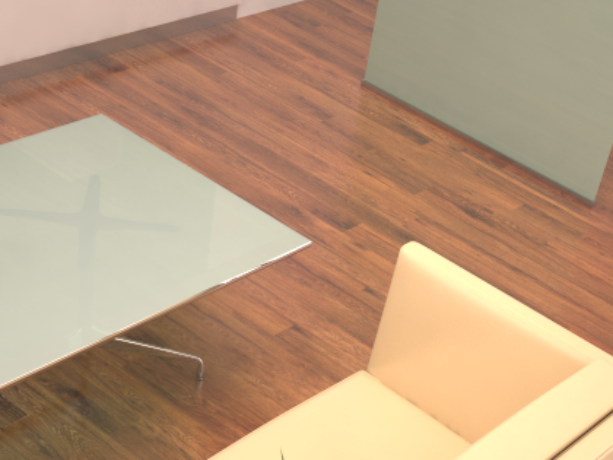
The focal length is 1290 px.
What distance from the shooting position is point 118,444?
3862 mm

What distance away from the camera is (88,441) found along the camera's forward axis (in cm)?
385

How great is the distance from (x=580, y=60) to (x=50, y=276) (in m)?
2.74

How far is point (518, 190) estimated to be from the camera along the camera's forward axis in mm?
5629

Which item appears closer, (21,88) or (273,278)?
(273,278)

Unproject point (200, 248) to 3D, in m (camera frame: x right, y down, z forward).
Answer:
(-0.30, 0.06, 3.80)

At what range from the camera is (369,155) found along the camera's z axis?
18.7 ft

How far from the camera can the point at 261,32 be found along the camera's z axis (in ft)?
21.7

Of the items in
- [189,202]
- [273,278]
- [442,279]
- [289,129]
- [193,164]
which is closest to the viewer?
[442,279]

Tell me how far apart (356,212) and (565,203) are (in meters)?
0.98

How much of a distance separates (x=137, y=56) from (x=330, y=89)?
2.92 feet

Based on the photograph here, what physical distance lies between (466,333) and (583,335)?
1.45 meters

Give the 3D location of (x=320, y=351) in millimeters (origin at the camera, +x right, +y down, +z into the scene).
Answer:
(46, 413, 4414)

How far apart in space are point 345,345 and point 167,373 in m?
0.65

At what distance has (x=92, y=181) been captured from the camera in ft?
13.2

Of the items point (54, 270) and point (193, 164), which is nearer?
point (54, 270)

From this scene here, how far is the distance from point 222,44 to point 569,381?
3.74 meters

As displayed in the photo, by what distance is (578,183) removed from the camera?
5.62 m

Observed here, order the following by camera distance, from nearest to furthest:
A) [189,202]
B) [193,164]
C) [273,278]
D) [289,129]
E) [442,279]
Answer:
[442,279], [189,202], [273,278], [193,164], [289,129]

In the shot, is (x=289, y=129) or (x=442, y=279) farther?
(x=289, y=129)

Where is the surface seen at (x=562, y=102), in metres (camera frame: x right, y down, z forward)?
(1.09, -0.54, 5.56)

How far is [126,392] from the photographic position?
13.4 ft

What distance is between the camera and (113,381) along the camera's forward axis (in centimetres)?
411
